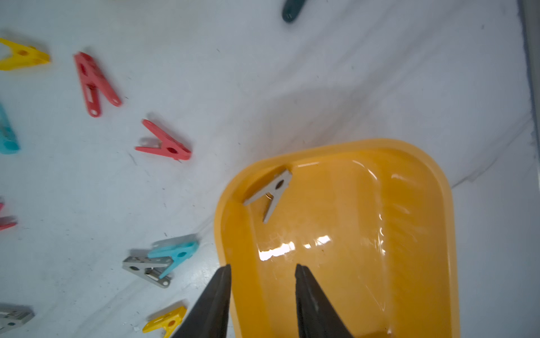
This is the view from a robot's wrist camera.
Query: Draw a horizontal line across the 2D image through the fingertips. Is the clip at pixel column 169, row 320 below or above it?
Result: Below.
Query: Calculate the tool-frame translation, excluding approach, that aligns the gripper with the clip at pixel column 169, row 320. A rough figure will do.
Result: 11 centimeters left; 15 centimeters down.
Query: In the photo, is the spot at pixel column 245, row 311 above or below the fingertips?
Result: Below.
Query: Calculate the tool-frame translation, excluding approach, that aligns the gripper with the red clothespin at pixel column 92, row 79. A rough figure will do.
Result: 17 centimeters left; 8 centimeters up.
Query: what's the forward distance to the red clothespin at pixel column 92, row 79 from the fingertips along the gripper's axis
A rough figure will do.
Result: 13 centimeters.
